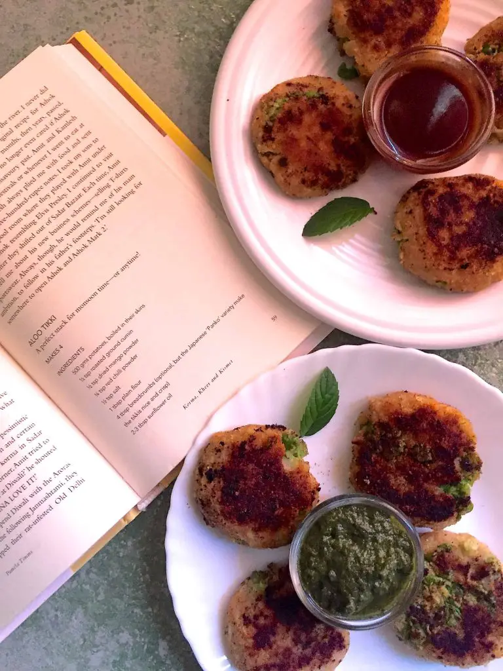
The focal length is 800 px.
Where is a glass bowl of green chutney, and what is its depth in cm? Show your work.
Pixel: (357, 562)
Endpoints: (338, 497), (374, 628)
Apparent size = √((374 - 338)² + (628 - 497)²) = 136 px
Physical size ≈ 6.4 cm
Depth = focal length × physical size / apparent size = 800 × 6.4 / 136 = 37.6 cm
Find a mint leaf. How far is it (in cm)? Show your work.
Pixel: (336, 216)
Endpoints: (302, 230), (367, 202)
Apparent size = √((367 - 302)² + (230 - 202)²) = 71 px
Physical size ≈ 3.6 cm
Depth = focal length × physical size / apparent size = 800 × 3.6 / 71 = 40.6 cm
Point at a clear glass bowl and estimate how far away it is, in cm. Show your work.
Pixel: (402, 595)
Endpoints: (327, 499), (384, 624)
Apparent size = √((384 - 327)² + (624 - 499)²) = 137 px
Physical size ≈ 6.5 cm
Depth = focal length × physical size / apparent size = 800 × 6.5 / 137 = 38.0 cm
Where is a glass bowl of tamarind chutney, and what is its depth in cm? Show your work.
Pixel: (428, 109)
Endpoints: (364, 116), (493, 103)
Apparent size = √((493 - 364)² + (116 - 103)²) = 130 px
Physical size ≈ 6.4 cm
Depth = focal length × physical size / apparent size = 800 × 6.4 / 130 = 39.4 cm
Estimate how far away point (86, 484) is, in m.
0.406
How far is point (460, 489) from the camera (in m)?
0.392
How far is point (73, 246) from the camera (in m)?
0.412
